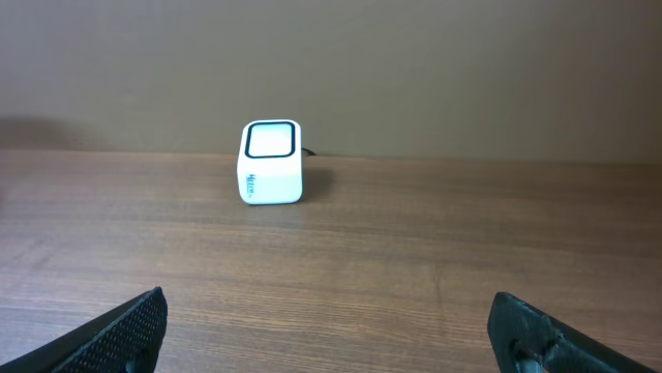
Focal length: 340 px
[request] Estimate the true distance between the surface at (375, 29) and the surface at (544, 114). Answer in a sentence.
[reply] The surface at (375, 29) and the surface at (544, 114) are 31.5 cm apart.
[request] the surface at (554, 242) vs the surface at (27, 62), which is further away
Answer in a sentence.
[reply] Between the surface at (27, 62) and the surface at (554, 242), the one that lies farther from the camera is the surface at (27, 62).
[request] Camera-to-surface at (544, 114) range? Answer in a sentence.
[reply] The z-distance from the camera to the surface at (544, 114) is 55.6 cm.
